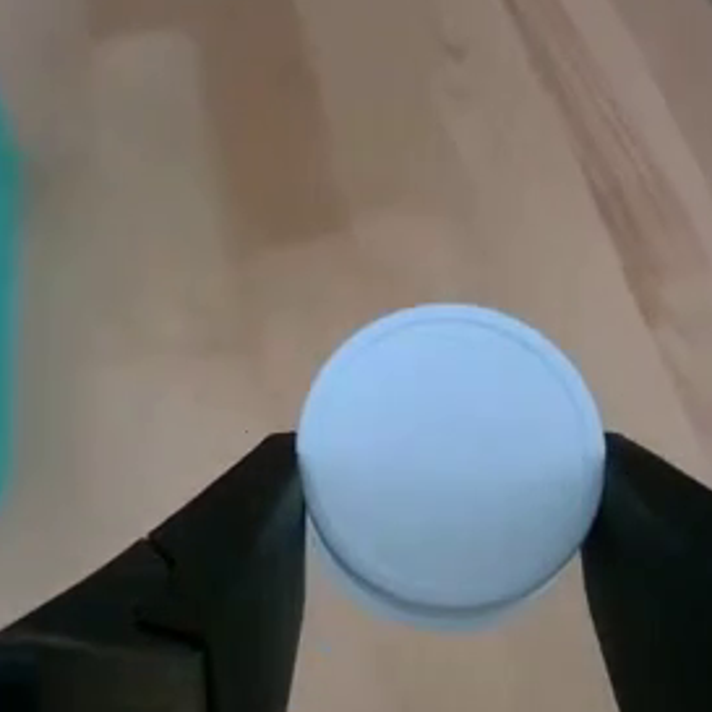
width of the cap seen at (449,431)? approximately 3.4 centimeters
